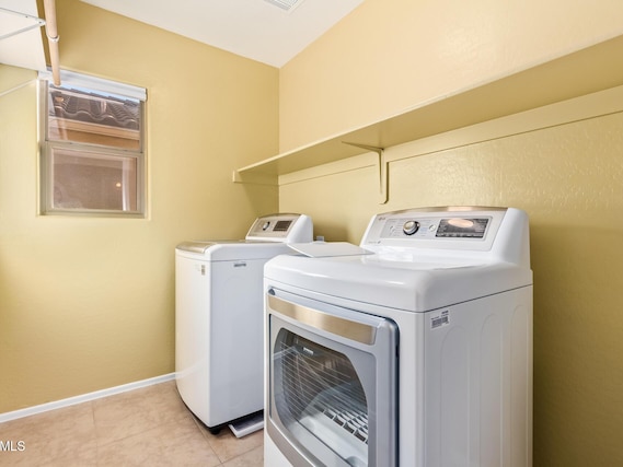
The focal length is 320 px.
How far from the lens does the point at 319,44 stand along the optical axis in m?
2.49

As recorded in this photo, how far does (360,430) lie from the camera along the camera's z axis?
1.02 metres

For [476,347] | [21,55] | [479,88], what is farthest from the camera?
[21,55]

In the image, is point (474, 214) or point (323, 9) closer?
point (474, 214)

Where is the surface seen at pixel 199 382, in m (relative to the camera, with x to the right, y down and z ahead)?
(-0.63, 0.84, 1.78)

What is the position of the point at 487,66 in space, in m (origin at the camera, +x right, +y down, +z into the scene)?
(0.80, -0.77, 1.51)

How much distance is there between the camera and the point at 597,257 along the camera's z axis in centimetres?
121

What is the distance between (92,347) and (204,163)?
1498 millimetres

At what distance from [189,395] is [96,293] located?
36.1 inches

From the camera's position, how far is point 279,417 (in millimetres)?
1218

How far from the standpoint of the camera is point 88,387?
2.05 meters

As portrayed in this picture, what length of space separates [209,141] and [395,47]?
149cm

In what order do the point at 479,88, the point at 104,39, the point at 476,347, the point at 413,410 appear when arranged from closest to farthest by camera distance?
the point at 413,410
the point at 476,347
the point at 479,88
the point at 104,39

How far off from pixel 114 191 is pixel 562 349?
2640 millimetres

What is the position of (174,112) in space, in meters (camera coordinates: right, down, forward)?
(-1.03, -0.91, 2.37)

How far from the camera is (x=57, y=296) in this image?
1.95m

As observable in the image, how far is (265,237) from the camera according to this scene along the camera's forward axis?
89.7 inches

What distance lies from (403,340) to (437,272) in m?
0.19

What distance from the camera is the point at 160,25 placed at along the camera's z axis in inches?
90.1

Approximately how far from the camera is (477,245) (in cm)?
117

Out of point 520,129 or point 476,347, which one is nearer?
point 476,347

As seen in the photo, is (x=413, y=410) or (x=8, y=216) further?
(x=8, y=216)

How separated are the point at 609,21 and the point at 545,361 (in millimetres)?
1274
